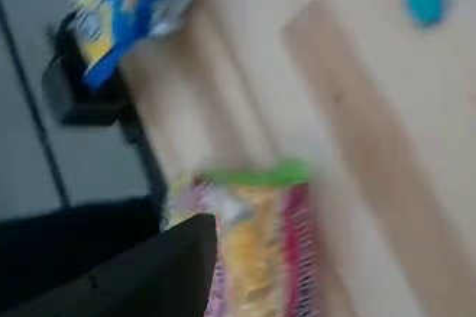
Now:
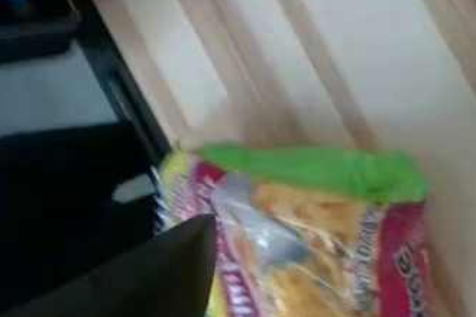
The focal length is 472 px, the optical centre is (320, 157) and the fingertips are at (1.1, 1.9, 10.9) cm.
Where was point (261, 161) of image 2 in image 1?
[231, 175]
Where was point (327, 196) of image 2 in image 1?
[263, 186]
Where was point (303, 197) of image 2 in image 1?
[251, 186]
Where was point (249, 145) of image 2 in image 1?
[225, 171]
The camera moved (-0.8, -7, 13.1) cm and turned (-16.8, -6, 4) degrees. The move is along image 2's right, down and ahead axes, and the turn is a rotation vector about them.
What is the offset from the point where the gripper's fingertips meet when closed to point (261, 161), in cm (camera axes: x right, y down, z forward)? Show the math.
In image 1: (231, 175)
Lens distortion: small
Corrected for the turn = (231, 175) rotated by (16.8, 6, -4) degrees = (276, 39)
Parallax in y = 39 - 161 = -122 px
Pixels from centre = 39 - 157 = -118 px
Depth = (focal length * move down - pixels from centre * move ahead) / parallax = (472 * (-7) - (-118) * 13.1) / (-122) = (-3304 - (-1545.8)) / (-122) = -1758.2 / (-122) = 14.4 cm
Right of the camera = (x - centre x) * depth / focal length = (261 - 320) * 14.4 / 472 = -1.8 cm
Down from the camera = (y - centre y) * depth / focal length = (161 - 157) * 14.4 / 472 = 0.1 cm
From the fingertips = (right, down, depth) - fingertips = (-1.8, 0.1, 14.4) - (1.1, 1.9, 10.9) = (-2.9, -1.8, 3.5) cm
Between the fingers? no
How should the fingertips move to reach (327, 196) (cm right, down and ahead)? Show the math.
In image 1: (263, 186)
Lens distortion: small
Corrected for the turn = (263, 186) rotated by (16.8, 6, -4) degrees = (310, 48)
Parallax in y = 48 - 196 = -148 px
Pixels from centre = 48 - 157 = -109 px
Depth = (focal length * move down - pixels from centre * move ahead) / parallax = (472 * (-7) - (-109) * 13.1) / (-148) = (-3304 - (-1427.9)) / (-148) = -1876.1 / (-148) = 12.7 cm
Right of the camera = (x - centre x) * depth / focal length = (327 - 320) * 12.7 / 472 = 0.2 cm
Down from the camera = (y - centre y) * depth / focal length = (196 - 157) * 12.7 / 472 = 1.0 cm
From the fingertips = (right, down, depth) - fingertips = (0.2, 1.0, 12.7) - (1.1, 1.9, 10.9) = (-0.9, -0.9, 1.8) cm
Between the fingers? no
